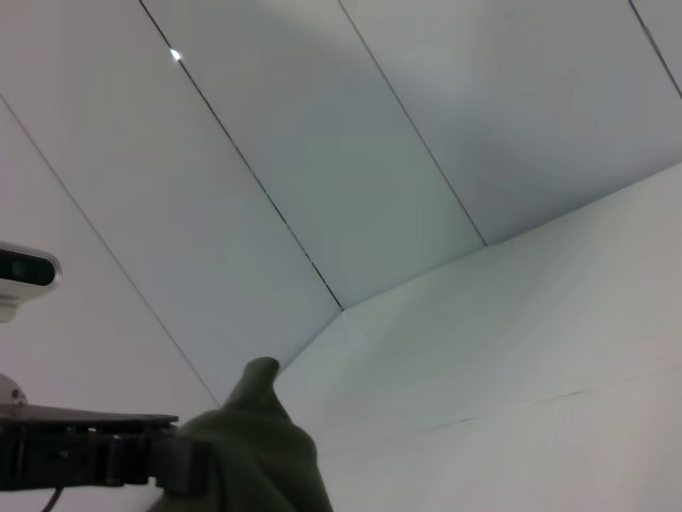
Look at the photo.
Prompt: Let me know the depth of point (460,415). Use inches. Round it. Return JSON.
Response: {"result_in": 26}

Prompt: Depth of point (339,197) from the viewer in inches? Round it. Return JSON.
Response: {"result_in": 53}

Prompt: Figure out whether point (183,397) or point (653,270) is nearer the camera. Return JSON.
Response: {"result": "point (653,270)"}

